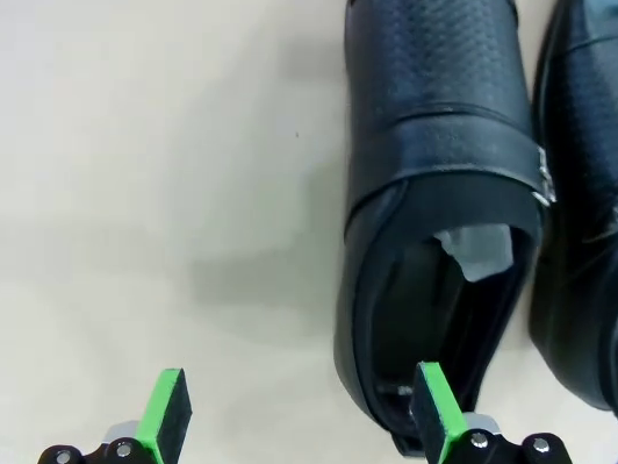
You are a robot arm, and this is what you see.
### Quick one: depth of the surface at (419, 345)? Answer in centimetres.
20.5 cm

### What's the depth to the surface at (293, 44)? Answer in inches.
7.6 in

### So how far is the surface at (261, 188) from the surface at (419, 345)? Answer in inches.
4.5 in

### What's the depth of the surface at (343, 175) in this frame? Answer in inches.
8.5 in

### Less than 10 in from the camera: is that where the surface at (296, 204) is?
Yes

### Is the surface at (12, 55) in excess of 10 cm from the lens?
Yes

